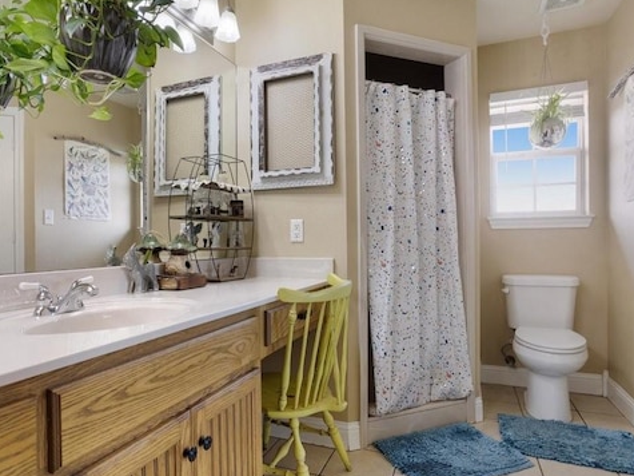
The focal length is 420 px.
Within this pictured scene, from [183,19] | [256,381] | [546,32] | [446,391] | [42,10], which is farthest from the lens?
[546,32]

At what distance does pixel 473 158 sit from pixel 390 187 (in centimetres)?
57

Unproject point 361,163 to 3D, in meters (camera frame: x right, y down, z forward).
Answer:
(0.21, -0.36, 2.14)

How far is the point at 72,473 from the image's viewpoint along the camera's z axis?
652 mm

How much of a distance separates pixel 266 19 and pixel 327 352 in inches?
69.7

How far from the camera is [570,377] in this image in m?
2.95

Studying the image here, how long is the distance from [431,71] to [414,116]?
0.40 m

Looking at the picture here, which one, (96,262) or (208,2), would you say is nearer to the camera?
(96,262)

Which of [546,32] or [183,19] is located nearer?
[183,19]

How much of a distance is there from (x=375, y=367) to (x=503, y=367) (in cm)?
135

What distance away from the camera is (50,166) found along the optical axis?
123 centimetres

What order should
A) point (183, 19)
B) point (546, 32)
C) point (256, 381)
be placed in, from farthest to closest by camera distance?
point (546, 32) → point (183, 19) → point (256, 381)

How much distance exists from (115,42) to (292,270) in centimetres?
135

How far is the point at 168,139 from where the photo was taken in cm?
189

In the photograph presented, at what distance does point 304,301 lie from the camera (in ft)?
4.58

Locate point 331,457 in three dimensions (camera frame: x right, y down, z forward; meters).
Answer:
(0.06, 1.04, 1.97)

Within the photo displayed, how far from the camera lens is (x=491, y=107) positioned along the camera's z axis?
311 cm

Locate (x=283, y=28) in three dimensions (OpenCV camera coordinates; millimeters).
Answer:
(-183, -1087, 2246)

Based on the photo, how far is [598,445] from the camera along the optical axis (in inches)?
84.5

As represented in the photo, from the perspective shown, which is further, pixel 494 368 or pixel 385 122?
pixel 494 368

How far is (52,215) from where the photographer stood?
1.24 m

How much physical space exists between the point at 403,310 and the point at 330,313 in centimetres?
86

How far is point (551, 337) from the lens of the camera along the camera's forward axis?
2516 mm
